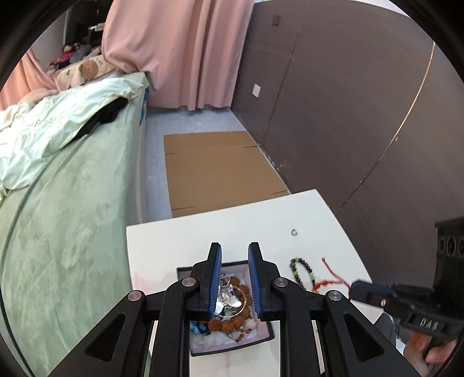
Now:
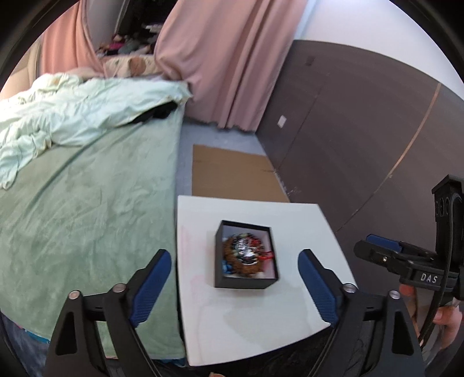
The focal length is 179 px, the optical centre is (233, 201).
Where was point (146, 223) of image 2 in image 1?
[95, 276]
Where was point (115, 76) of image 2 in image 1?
[69, 87]
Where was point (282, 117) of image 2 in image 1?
[255, 86]
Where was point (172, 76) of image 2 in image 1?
[126, 69]
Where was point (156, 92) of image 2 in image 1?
[98, 93]
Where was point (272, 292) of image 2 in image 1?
hidden
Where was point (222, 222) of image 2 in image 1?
[179, 269]
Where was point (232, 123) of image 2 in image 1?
[203, 103]
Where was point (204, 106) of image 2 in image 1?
[169, 92]
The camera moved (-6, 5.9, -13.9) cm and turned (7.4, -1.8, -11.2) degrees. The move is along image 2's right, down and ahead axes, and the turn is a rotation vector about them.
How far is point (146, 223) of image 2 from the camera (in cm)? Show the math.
Same point in image 1: (95, 276)
Lens distortion: too large to triangulate
Estimated depth: about 34.3 cm
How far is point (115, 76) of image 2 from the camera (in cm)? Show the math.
Same point in image 1: (69, 87)
Lens distortion: too large to triangulate
Estimated depth: about 108.5 cm
